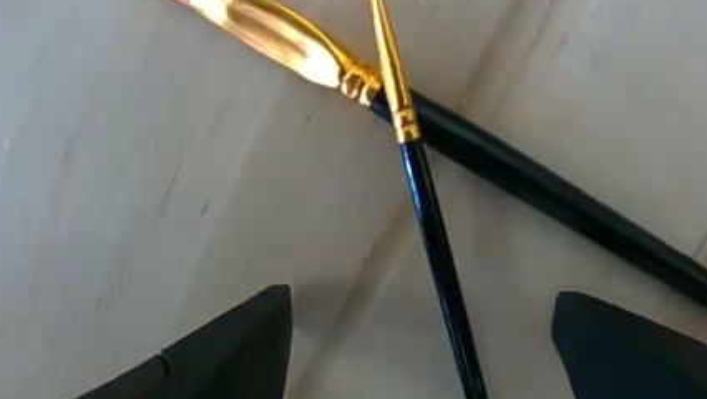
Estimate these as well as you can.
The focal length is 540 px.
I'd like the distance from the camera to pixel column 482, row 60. ~97 millimeters
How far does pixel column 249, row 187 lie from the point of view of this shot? ~105 millimeters
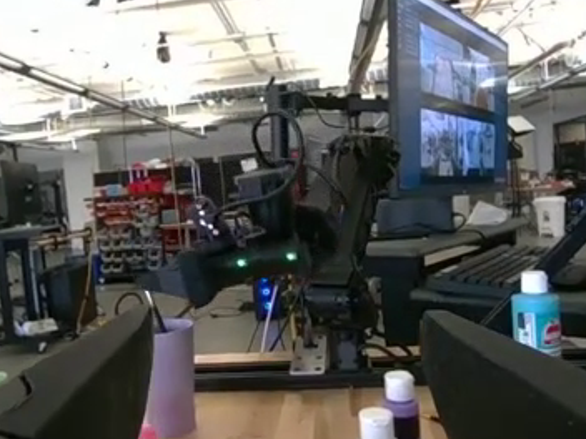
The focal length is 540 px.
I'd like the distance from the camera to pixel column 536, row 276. ~636 millimeters
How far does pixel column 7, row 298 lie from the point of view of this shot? ~3433 millimeters
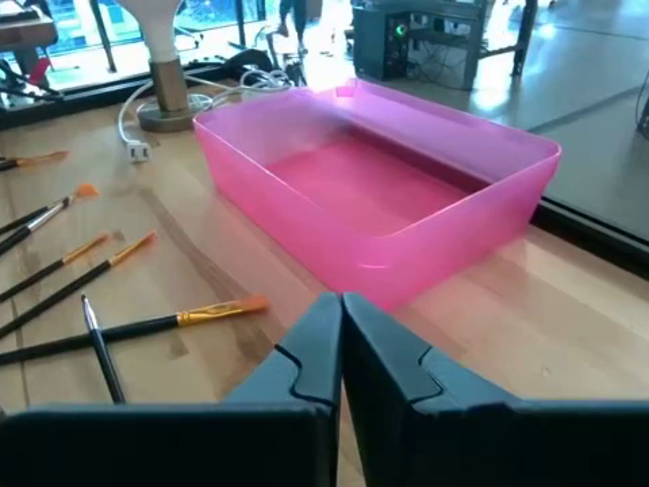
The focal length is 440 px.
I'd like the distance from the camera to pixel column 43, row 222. ~380 millimeters
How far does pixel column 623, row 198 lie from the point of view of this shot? ~1974 millimeters
